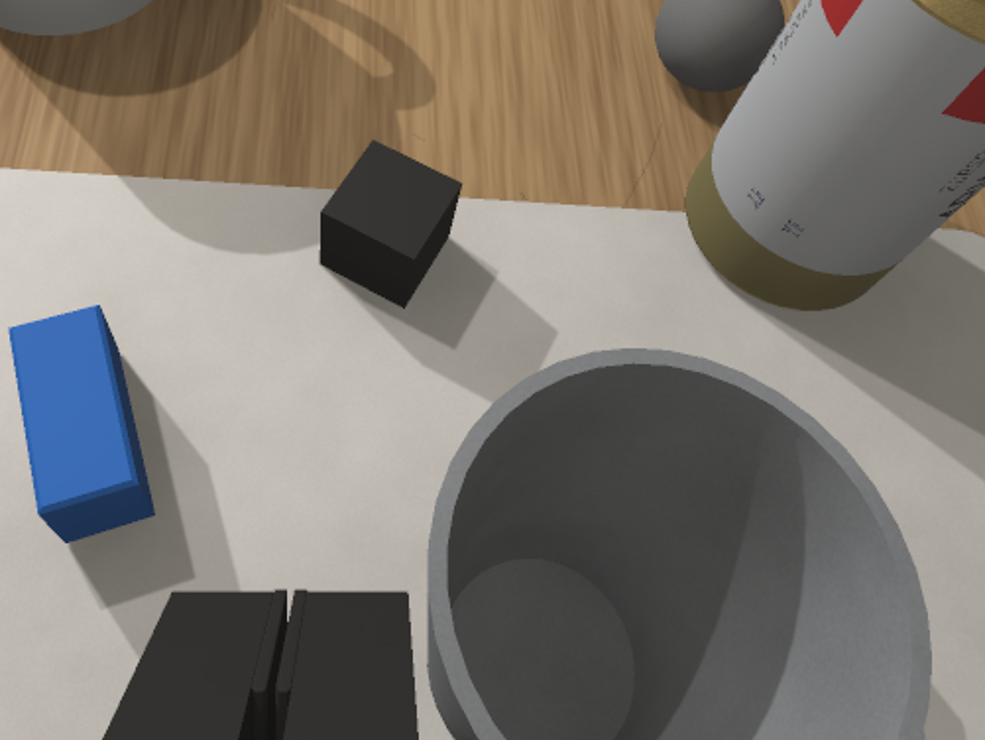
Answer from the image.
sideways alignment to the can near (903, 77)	right: 128 millimeters
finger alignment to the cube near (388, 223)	right: 13 millimeters, up: 41 millimeters
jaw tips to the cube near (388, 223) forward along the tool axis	155 millimeters
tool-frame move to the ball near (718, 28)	right: 123 millimeters, up: 102 millimeters, forward: 203 millimeters
